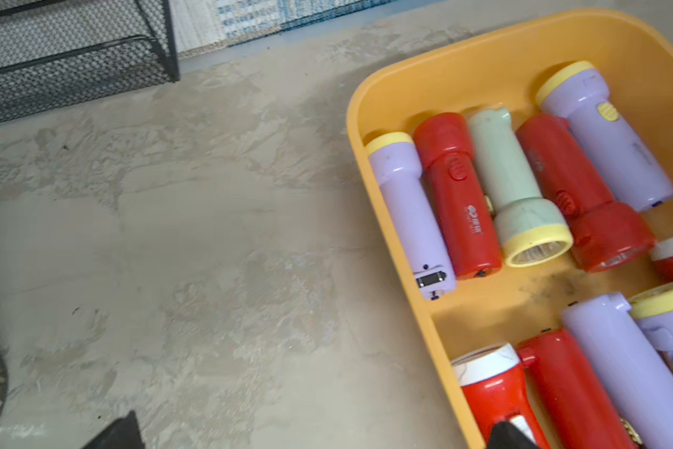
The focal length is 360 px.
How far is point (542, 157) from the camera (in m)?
0.286
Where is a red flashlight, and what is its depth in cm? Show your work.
Location: (613, 238)
Edge pixels: (548, 115), (622, 263)
Size in the image = √((622 - 548)² + (263 - 115)²) = 165 px
Actual size ≈ 12.0 cm
Distance from the camera = focal length · actual size / size in the image = 360 · 12.0 / 165 = 26.2 cm
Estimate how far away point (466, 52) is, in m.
0.278
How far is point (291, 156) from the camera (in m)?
0.337
